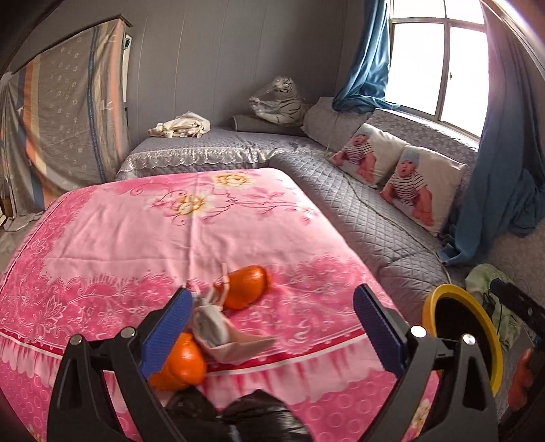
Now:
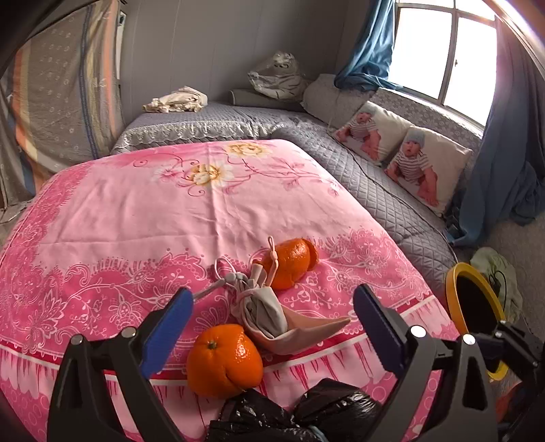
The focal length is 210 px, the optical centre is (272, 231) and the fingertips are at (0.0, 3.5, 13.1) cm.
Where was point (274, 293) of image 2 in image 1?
[220, 311]
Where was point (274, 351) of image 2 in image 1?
[217, 360]
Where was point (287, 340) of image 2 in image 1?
[225, 351]
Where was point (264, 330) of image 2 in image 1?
[209, 340]
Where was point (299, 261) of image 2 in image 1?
[250, 285]
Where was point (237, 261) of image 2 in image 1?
[203, 283]
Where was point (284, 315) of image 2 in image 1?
[228, 329]
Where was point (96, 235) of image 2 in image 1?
[93, 254]
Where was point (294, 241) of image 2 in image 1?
[249, 268]
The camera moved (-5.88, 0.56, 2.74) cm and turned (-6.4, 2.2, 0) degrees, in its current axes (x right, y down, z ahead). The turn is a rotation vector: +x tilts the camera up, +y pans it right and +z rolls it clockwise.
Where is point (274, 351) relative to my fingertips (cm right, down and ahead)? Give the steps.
In image 1: (217, 360)
Lens distortion: too large to triangulate
Depth ≈ 14.4 cm
Right of the camera ≈ 0.1 cm
Down from the camera ≈ 9.4 cm
From the fingertips = (right, down, depth) - fingertips = (0.1, 9.4, 14.4) - (0.0, 3.5, 13.1) = (0.1, 5.9, 1.3) cm
Would closing now pinch that exact spot? no
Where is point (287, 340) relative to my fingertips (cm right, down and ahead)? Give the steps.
In image 1: (225, 351)
Lens distortion: too large to triangulate
Depth ≈ 14.2 cm
Right of the camera ≈ 1.1 cm
Down from the camera ≈ 8.2 cm
From the fingertips = (right, down, depth) - fingertips = (1.1, 8.2, 14.2) - (0.0, 3.5, 13.1) = (1.1, 4.7, 1.1) cm
Would closing now pinch that exact spot? no
